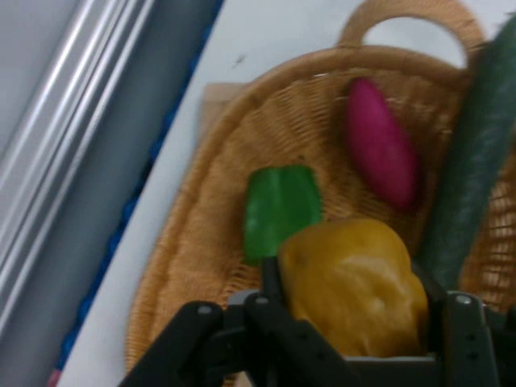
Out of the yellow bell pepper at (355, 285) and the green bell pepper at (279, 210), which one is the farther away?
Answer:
green bell pepper
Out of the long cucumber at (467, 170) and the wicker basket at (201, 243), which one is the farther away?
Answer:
wicker basket
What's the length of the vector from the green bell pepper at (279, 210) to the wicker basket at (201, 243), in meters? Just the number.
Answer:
0.081
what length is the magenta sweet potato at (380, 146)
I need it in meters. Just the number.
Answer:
0.099
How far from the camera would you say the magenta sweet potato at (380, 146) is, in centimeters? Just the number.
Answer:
37.9
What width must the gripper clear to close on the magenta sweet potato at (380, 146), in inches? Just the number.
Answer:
1.8
